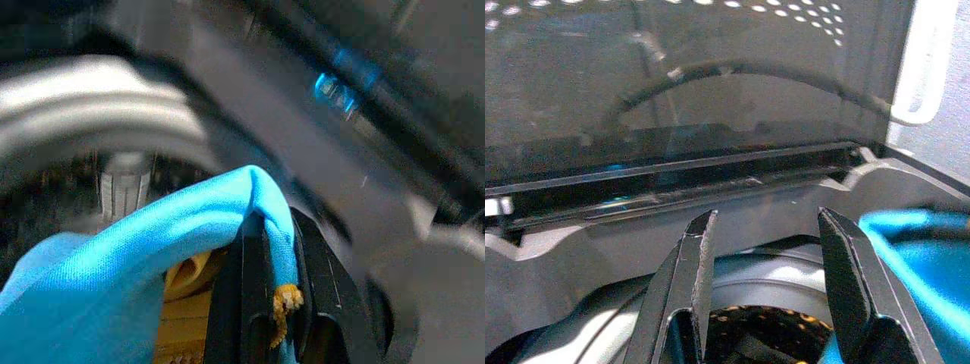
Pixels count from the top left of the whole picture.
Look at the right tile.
**Question:** How long would a straight line from pixel (877, 305) to pixel (827, 154) be?
A. 0.424 metres B. 0.103 metres C. 0.265 metres D. 0.166 metres
**Answer:** C

**Question:** Could you estimate how far pixel (849, 211) is from the camera?
A. 0.322 metres B. 0.198 metres
**Answer:** A

**Question:** Where along the depth axis is pixel (877, 305), counting from the camera?
A. 0.102 metres B. 0.065 metres
**Answer:** B

**Question:** What's the z-distance of pixel (665, 156) from the camera?
A. 0.499 metres B. 0.252 metres
**Answer:** B

**Question:** Which is further off, pixel (614, 245) or pixel (523, 207)?
A. pixel (523, 207) B. pixel (614, 245)
**Answer:** B

**Question:** Give me the range from the camera to pixel (912, 199).
A. 0.304 metres B. 0.151 metres
**Answer:** A

**Question:** How far is pixel (827, 154) from where the picture was taken?
A. 2.714 metres B. 1.325 metres C. 0.646 metres D. 0.315 metres
**Answer:** D

